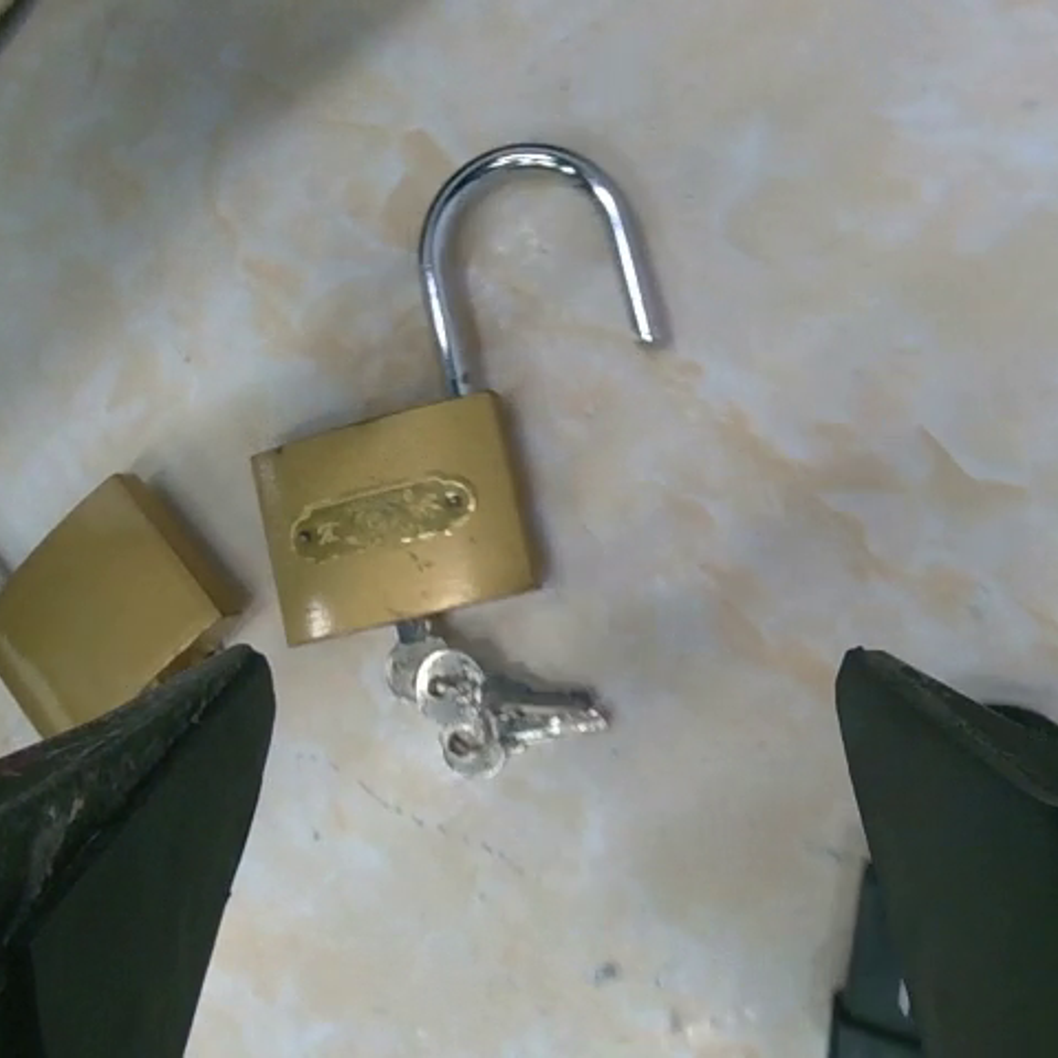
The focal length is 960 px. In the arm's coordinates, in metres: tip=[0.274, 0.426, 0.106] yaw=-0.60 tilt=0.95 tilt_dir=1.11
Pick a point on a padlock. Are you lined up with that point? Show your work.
Padlock: pixel (109, 611)
Spot straight below the gripper: (634, 642)
Gap right in the image ≈ -0.134 m
Gap up in the image ≈ 0.006 m
Image right, in the arm's axes = (cos(yaw), sin(yaw)) = (cos(-0.60), sin(-0.60)) = (0.825, -0.565)
Image up, in the arm's axes = (-sin(yaw), cos(yaw)) = (0.565, 0.825)
Move = gap right · image right + gap up · image up = -0.134 · (0.825, -0.565) + 0.006 · (0.565, 0.825) = (-0.107, 0.081) m
Target = tip + move = (0.274, 0.426) + (-0.107, 0.081) = (0.167, 0.507) m
Distance to move = √((-0.107)² + 0.081²) = 0.134 m
Lined up (within 0.02 m)? 0.134 ≥ 0.02, so no
